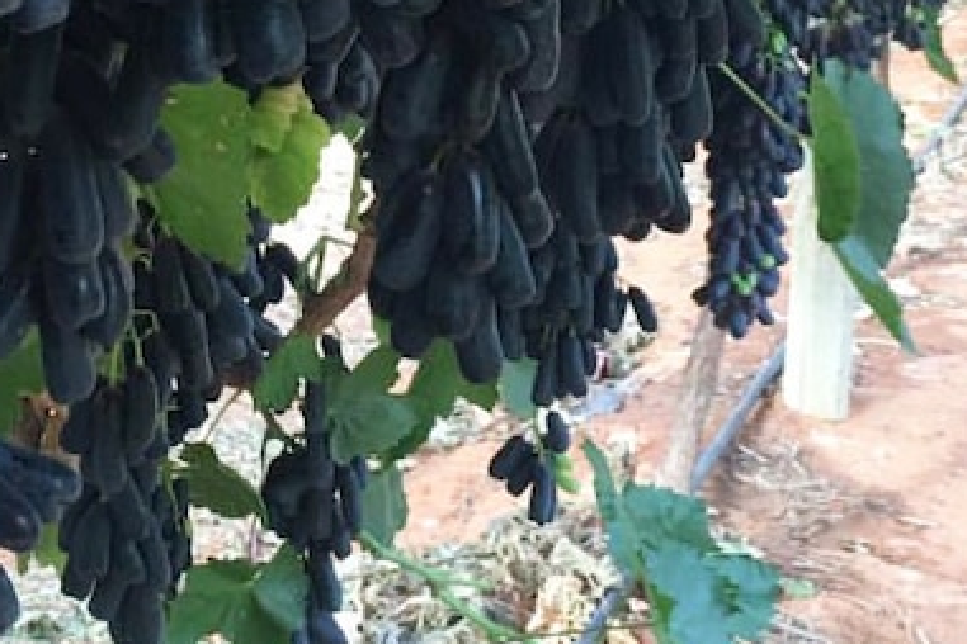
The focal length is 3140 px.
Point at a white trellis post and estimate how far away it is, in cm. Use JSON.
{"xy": [818, 318], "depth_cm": 469.9}
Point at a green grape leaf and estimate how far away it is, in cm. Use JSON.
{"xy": [859, 161], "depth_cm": 182.4}
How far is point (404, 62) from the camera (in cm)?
160.0
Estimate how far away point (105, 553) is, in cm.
186.8
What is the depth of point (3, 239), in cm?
156.2
